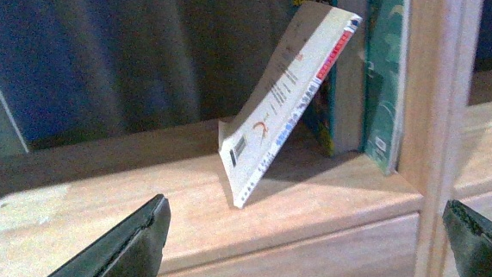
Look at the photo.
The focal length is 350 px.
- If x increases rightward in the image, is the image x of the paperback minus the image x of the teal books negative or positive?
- negative
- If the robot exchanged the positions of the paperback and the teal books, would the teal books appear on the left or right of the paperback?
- left
